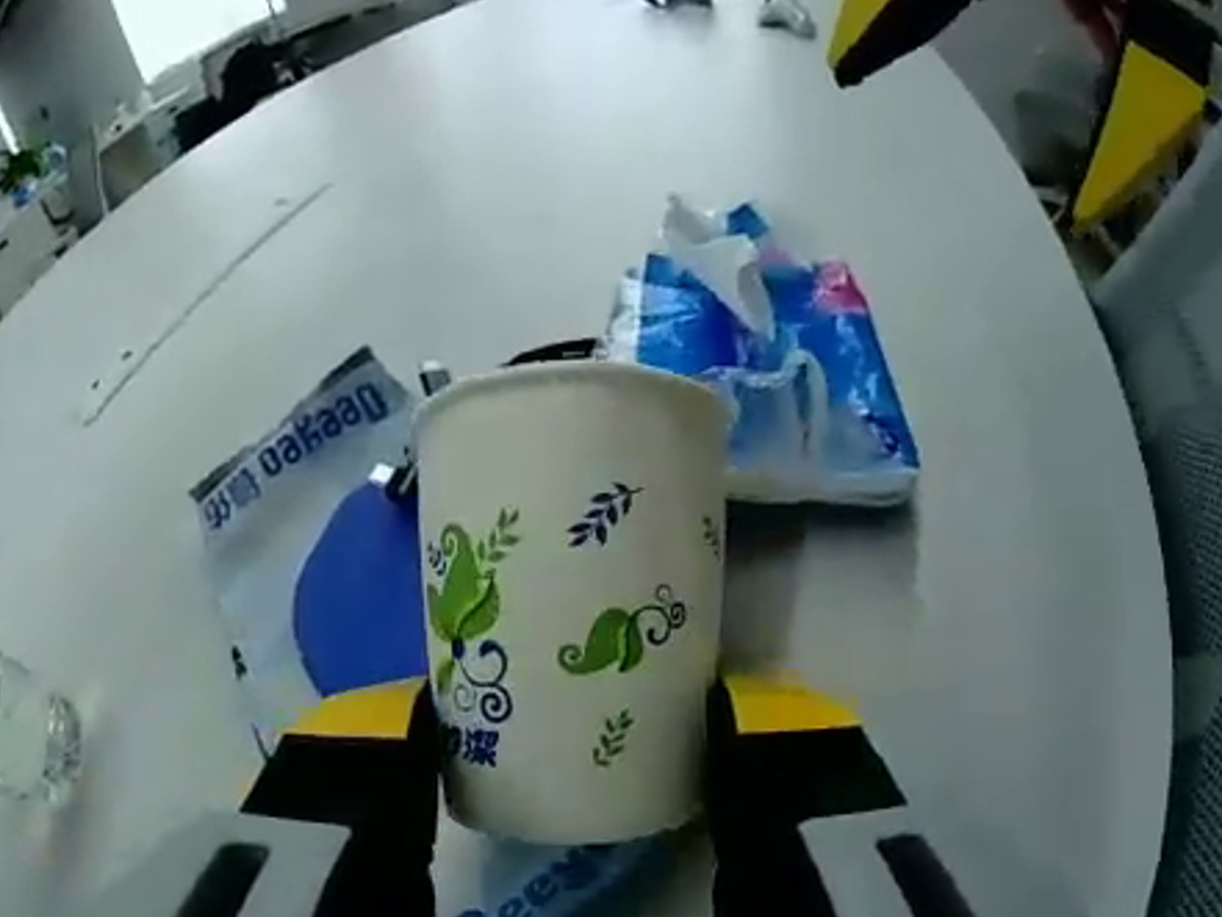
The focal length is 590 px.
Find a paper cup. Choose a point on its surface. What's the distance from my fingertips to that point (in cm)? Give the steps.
Where the fingertips would meet: at (542, 662), depth ≈ 12.4 cm
Paper cup: at (572, 475), depth ≈ 9.3 cm
Ahead = object depth − fingertip depth = 9.3 − 12.4 = -3.1 cm
Right of the fingertips ≈ 0.5 cm
Down from the fingertips ≈ -4.4 cm
Total distance = √(ahead² + right² + down²) = √((-3.1)² + 0.5² + (-4.4)²) = 5.4 cm
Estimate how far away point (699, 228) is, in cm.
21.1
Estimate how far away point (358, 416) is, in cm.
22.8
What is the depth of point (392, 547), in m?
0.183
